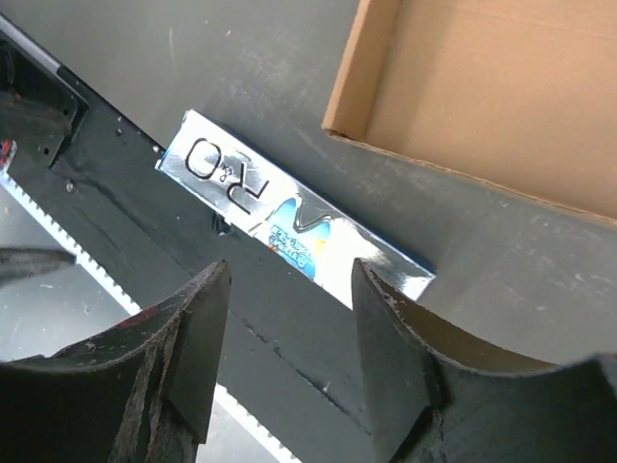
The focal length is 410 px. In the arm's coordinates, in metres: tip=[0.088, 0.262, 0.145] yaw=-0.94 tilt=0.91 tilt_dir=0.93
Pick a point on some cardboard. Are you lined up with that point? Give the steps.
Cardboard: pixel (488, 68)
Spot straight below the gripper: (348, 246)
Offset right in the image: about 0.076 m
Offset up in the image: about 0.106 m
Image right, in the arm's axes = (cos(yaw), sin(yaw)) = (cos(-0.94), sin(-0.94)) = (0.590, -0.808)
Image up, in the arm's axes = (-sin(yaw), cos(yaw)) = (0.808, 0.590)
Move = offset right * image right + offset up * image up = 0.076 * (0.590, -0.808) + 0.106 * (0.808, 0.590) = (0.130, 0.001) m
Target = tip + move = (0.088, 0.262) + (0.130, 0.001) = (0.218, 0.263) m
Distance to move = sqrt(0.130^2 + 0.001^2) = 0.130 m
Lined up (within 0.02 m)? 0.130 >= 0.02, so no
